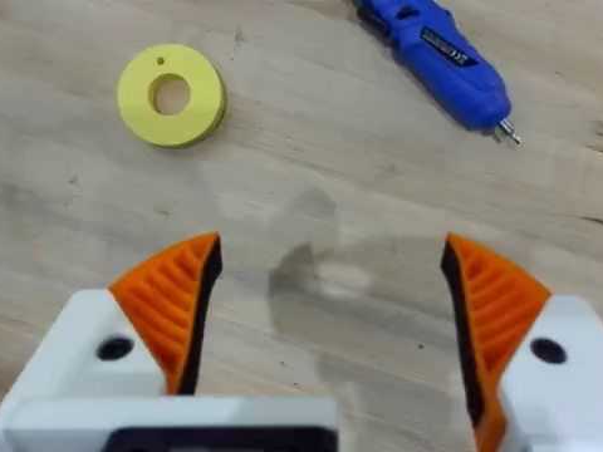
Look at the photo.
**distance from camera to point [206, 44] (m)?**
Approximately 0.409 meters

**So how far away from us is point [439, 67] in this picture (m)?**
Approximately 0.358 meters

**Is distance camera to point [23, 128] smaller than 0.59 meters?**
Yes

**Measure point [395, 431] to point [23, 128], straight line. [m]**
Approximately 0.419 meters

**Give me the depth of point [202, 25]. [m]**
Approximately 0.410 meters

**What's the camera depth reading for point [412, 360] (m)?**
Approximately 0.391 meters

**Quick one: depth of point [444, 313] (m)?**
Approximately 0.391 meters

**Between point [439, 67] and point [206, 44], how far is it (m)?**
Approximately 0.203 meters

